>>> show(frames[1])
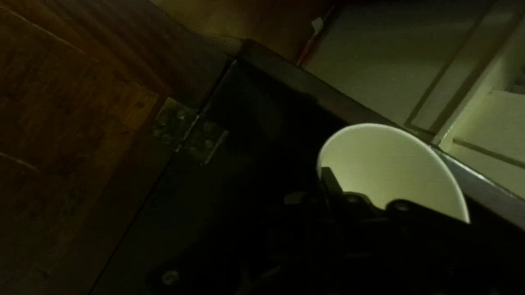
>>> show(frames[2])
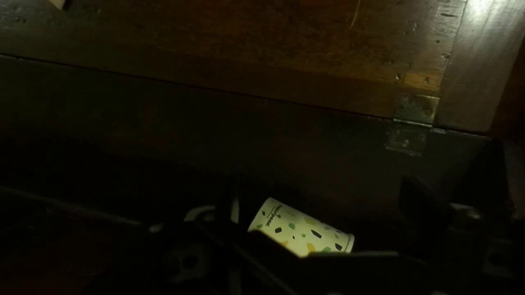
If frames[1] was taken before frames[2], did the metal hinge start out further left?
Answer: yes
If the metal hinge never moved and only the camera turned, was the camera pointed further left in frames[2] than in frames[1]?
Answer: yes
